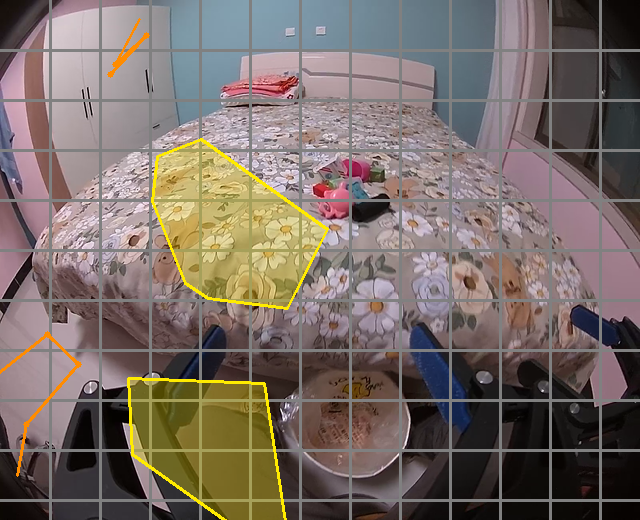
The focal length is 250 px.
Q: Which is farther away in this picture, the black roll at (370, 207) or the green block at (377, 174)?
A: I think the green block.
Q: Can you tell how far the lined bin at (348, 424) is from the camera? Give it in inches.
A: 24.3 in.
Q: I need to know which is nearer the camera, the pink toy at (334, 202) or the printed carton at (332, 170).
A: That's the pink toy.
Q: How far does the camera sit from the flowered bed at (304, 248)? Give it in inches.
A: Approximately 14.7 in.
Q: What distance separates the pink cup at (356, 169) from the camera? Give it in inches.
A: Around 22.0 in.
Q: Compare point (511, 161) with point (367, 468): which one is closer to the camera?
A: Point (367, 468) is closest.
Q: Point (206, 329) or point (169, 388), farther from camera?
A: Point (206, 329), it's more distant.
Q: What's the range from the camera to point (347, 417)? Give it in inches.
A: I'd estimate 25.0 in.
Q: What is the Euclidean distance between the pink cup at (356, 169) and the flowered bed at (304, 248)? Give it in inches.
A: Approximately 11.8 in.
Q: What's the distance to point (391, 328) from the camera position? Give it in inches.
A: Somewhere near 12.4 in.
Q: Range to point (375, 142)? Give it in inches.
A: That's 33.2 in.
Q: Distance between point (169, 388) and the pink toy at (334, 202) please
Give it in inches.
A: roughly 16.4 in
